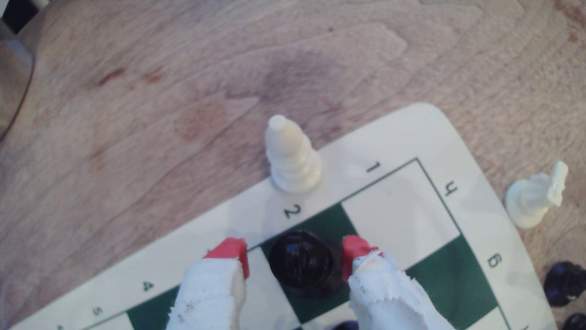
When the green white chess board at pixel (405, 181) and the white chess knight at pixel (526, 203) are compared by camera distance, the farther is the green white chess board.
